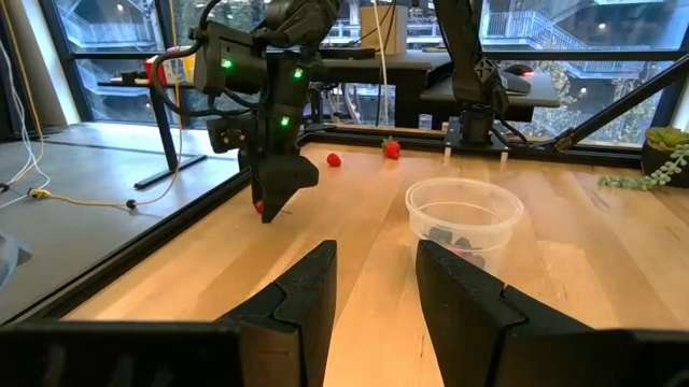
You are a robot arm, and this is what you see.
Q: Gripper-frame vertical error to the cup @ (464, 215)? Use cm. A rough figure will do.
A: Down 9 centimeters
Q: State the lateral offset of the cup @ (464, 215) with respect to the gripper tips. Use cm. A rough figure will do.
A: Right 12 centimeters
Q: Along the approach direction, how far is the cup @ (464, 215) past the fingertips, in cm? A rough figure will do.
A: 26 centimeters
